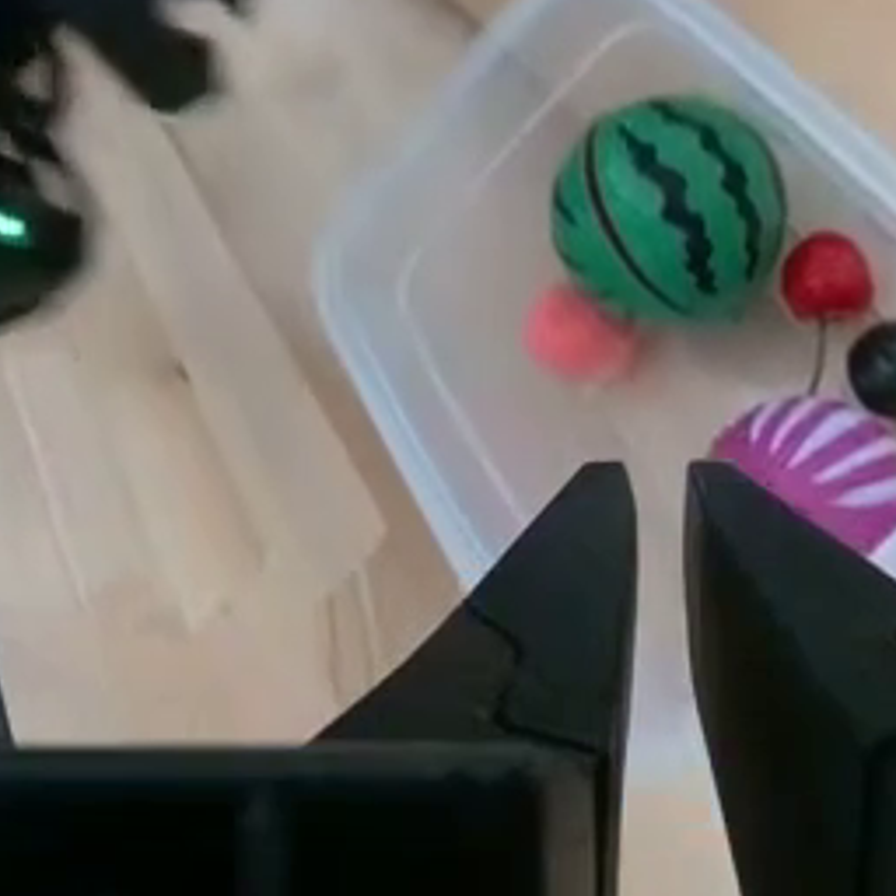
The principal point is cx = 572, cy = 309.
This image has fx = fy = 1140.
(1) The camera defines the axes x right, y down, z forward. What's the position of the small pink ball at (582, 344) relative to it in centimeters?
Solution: 0.4, 0.9, 32.4
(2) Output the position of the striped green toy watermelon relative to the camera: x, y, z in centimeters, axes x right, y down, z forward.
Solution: 2.4, -3.2, 27.5
